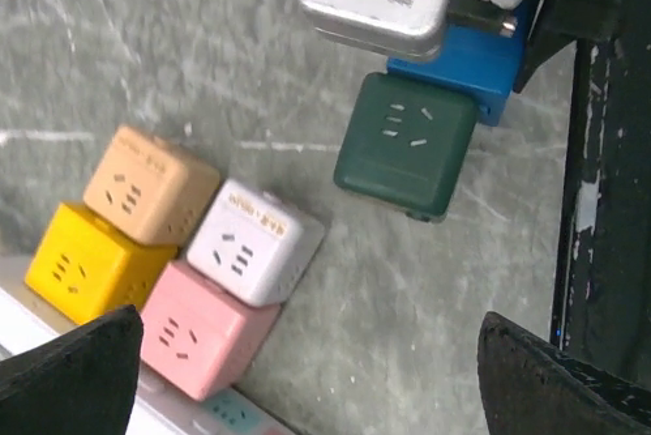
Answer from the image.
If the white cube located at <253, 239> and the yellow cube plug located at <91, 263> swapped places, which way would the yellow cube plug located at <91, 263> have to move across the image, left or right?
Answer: right
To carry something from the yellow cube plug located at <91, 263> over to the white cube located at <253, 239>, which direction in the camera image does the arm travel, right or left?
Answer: right
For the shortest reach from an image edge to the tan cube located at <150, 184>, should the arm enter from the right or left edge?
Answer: left
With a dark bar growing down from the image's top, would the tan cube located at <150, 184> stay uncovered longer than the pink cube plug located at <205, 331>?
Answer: no
